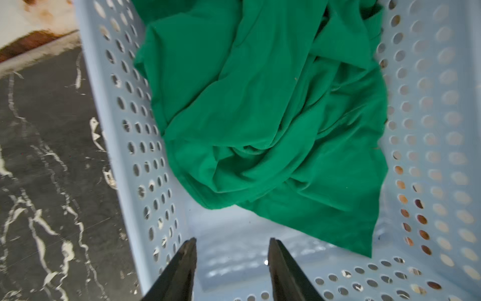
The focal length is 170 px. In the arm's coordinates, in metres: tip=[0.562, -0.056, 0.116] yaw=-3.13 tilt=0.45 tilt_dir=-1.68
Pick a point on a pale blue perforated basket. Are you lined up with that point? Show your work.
Pale blue perforated basket: at (425, 264)
Where the gripper would land: (229, 203)
Gap right in the picture ≈ 0.197 m
Gap up in the picture ≈ -0.053 m
Picture right, in the arm's axes = (cos(yaw), sin(yaw)) = (cos(-3.13), sin(-3.13)) = (-1.000, -0.012)
Picture up, in the arm's axes = (-sin(yaw), cos(yaw)) = (0.012, -1.000)
Move = gap right × picture right + gap up × picture up = 0.197 × (-1.000, -0.012) + (-0.053) × (0.012, -1.000) = (-0.198, 0.051) m
Goal = tip + move = (0.562, -0.056) + (-0.198, 0.051) = (0.364, -0.005) m
Distance to move = √((-0.198)² + 0.051²) = 0.204 m
Lined up (within 0.02 m)? 0.204 ≥ 0.02, so no
